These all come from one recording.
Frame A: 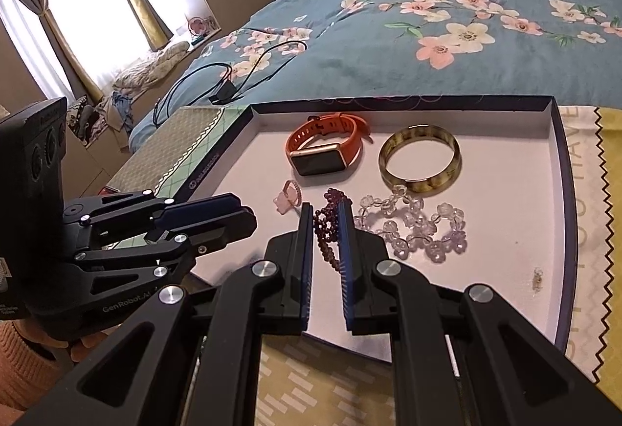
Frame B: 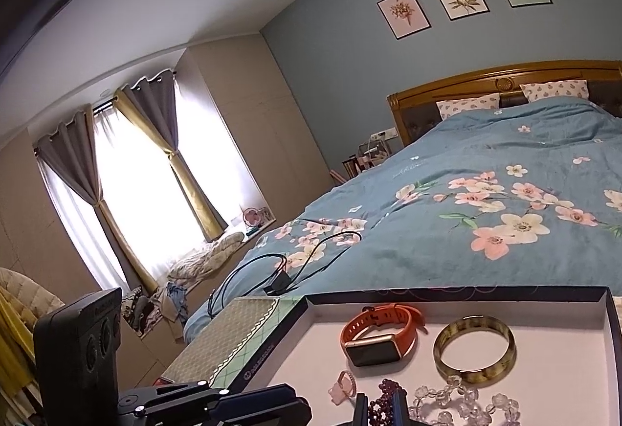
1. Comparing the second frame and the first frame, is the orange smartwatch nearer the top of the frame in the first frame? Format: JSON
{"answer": "yes"}
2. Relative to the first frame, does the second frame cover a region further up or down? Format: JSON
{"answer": "up"}
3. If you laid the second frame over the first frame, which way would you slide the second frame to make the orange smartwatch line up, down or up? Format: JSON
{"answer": "up"}
